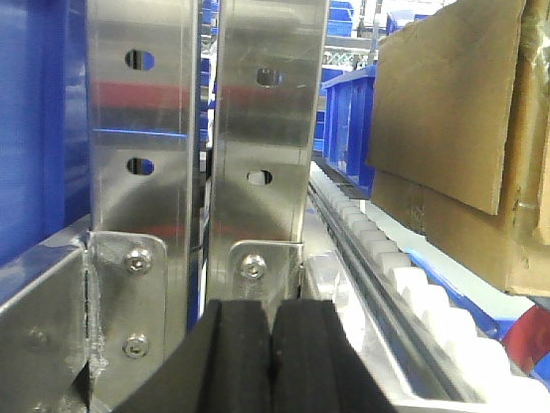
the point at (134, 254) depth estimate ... 234 mm
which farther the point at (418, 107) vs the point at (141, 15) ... the point at (418, 107)
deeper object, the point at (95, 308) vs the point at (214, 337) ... the point at (95, 308)
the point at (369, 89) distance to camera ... 748 mm
